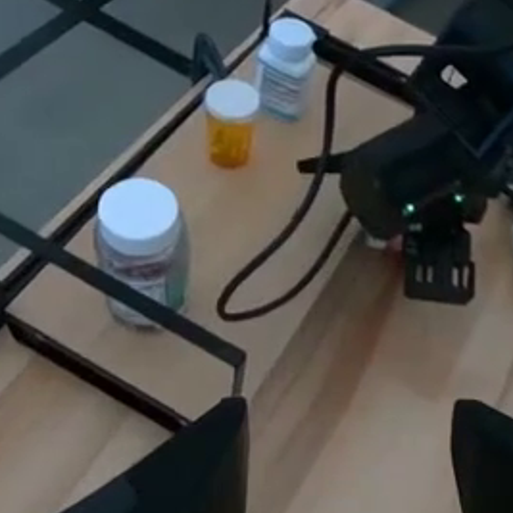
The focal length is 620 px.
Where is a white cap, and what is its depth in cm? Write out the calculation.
Position in the image: (137, 204)
Opposite edges: (97, 216), (177, 216)
Size in the image = 177 − 97 = 80 px
Actual size ≈ 4.9 cm
Distance from the camera = focal length × actual size ÷ size in the image = 620 × 4.9 ÷ 80 = 38.0 cm
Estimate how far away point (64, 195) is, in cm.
160.6
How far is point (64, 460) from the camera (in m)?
0.466
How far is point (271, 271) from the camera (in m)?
0.523
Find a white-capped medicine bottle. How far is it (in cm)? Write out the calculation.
Position in the image: (287, 52)
Opposite edges: (274, 114), (295, 20)
Size in the image = √((295 − 274)² + (114 − 20)²) = 96 px
Actual size ≈ 8.6 cm
Distance from the camera = focal length × actual size ÷ size in the image = 620 × 8.6 ÷ 96 = 55.5 cm
